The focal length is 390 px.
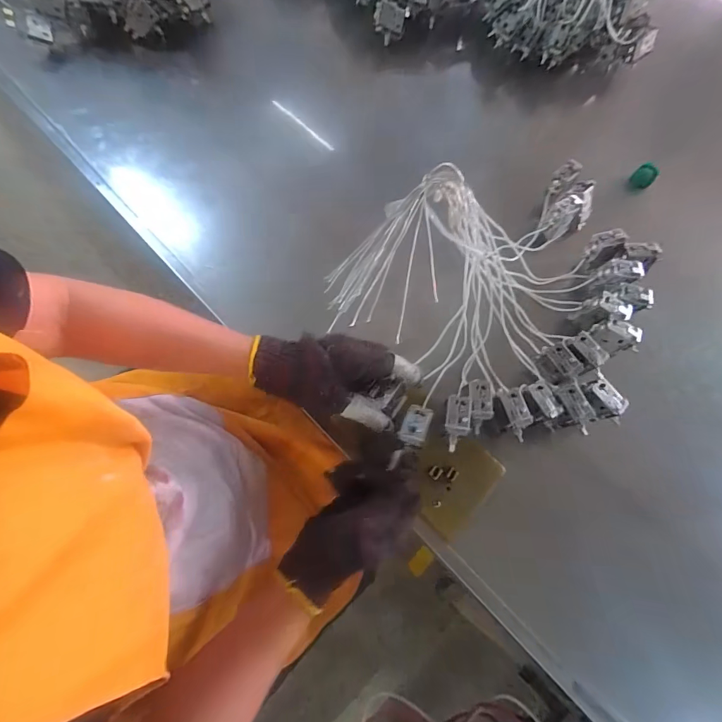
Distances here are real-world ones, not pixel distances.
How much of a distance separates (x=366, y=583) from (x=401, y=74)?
47.57 inches

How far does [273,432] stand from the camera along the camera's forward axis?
509mm

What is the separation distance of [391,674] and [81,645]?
3.343 feet

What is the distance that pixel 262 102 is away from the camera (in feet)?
3.140

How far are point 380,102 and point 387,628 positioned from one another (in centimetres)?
131.2

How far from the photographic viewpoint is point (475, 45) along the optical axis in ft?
2.383

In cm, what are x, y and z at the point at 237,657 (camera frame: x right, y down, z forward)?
(-9.8, 23.5, 31.0)

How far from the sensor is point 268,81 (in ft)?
3.048

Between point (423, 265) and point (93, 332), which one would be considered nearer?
point (93, 332)

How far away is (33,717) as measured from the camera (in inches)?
6.54

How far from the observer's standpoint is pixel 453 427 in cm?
38.0

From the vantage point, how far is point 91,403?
22.6 cm

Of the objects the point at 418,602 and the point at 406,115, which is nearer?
the point at 406,115

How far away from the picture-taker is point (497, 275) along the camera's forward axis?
48.7 centimetres

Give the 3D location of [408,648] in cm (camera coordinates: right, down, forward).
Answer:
(12.2, 74.2, 101.0)

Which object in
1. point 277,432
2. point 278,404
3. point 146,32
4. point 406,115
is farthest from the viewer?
point 406,115

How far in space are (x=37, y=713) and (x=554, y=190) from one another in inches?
26.39

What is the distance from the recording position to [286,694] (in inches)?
41.88

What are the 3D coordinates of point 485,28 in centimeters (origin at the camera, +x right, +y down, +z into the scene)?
(23.0, -61.7, 72.5)

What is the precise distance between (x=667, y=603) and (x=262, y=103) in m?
1.198

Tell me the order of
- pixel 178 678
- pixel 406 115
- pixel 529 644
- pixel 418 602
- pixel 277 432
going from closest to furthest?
pixel 178 678
pixel 529 644
pixel 277 432
pixel 406 115
pixel 418 602

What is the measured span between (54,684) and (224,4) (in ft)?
3.988

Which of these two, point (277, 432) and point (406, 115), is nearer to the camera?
point (277, 432)
